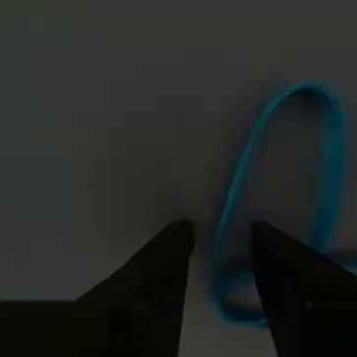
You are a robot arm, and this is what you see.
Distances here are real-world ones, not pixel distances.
The spot at pixel (303, 204) and the spot at pixel (314, 25) sit about 2 in from each other.
Looking through the camera, the spot at pixel (314, 25) is about 4 in away.
Between the spot at pixel (297, 172) and the spot at pixel (349, 286), the more distant from the lens is the spot at pixel (297, 172).
From the lens, the spot at pixel (195, 186) is about 4 in away.
